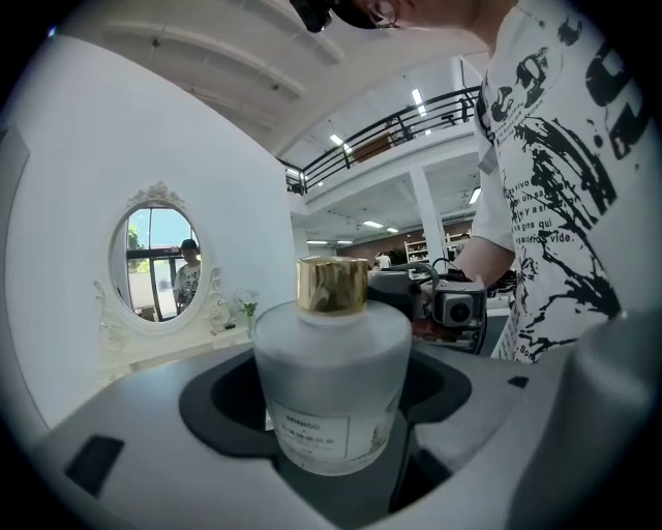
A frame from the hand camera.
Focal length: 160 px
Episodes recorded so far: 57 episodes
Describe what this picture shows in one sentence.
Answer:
A wide-angle view shows a frosted bottle with a shiny gold cap close to the camera, with a person in a printed shirt holding a device on the right and an ornate oval mirror by a white wall on the left.
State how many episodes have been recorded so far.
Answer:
So far, 57 episodes have been recorded.
Estimate how far the surface at 371,392 lies from the surface at 357,189 in the physical scene. Use m. Leave out the unit.
Answer:
3.0
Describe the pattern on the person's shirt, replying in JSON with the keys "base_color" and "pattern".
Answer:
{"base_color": "white", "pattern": "black splattered print with lettering"}
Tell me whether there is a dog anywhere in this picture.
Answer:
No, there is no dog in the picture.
